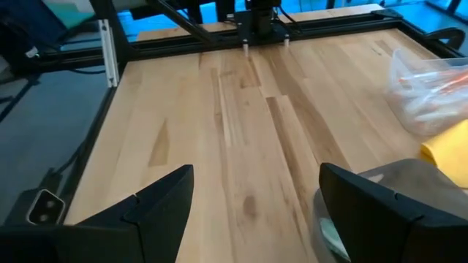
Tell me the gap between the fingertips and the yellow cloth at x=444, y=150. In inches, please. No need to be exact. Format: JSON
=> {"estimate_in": 13}
